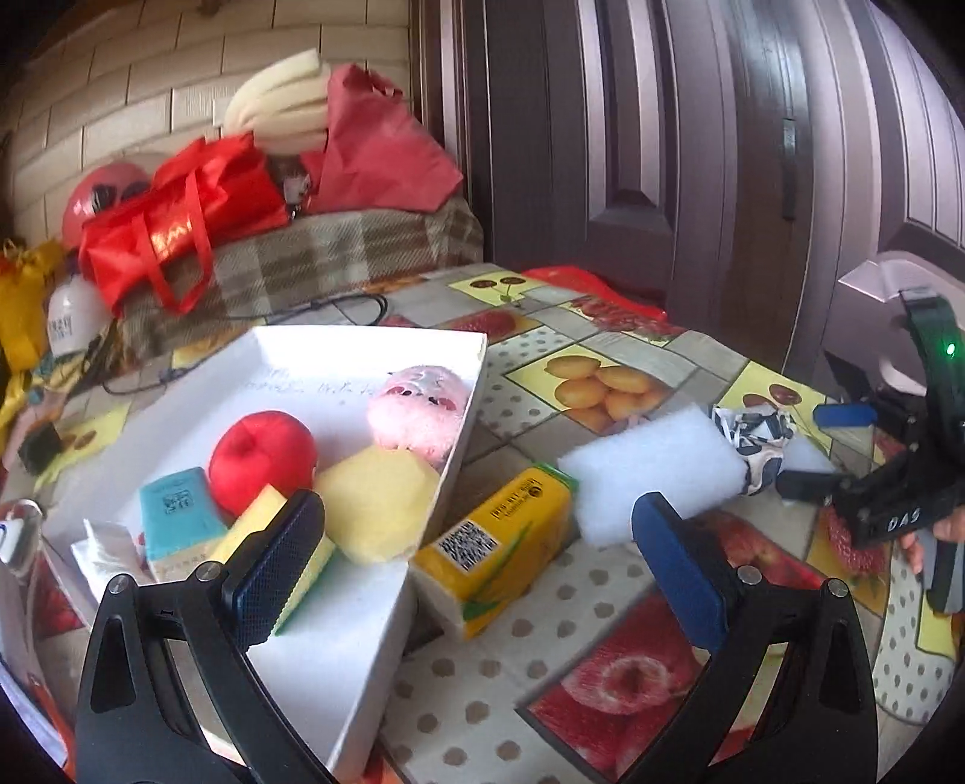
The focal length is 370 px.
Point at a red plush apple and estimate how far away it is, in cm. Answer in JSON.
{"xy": [266, 447], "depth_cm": 16.7}
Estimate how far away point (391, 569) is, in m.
0.16
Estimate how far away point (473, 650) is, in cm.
12.9
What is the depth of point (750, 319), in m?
0.40
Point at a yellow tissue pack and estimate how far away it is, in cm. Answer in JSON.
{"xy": [477, 567], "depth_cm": 11.3}
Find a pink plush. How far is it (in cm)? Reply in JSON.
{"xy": [417, 412], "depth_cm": 20.6}
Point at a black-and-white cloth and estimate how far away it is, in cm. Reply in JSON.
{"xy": [759, 431], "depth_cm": 17.6}
